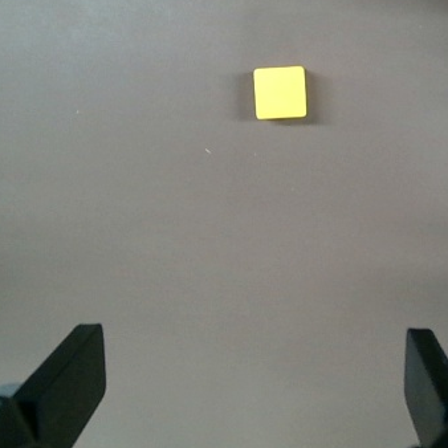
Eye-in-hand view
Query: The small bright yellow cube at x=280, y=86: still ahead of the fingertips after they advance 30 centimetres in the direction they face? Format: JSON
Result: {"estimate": true}
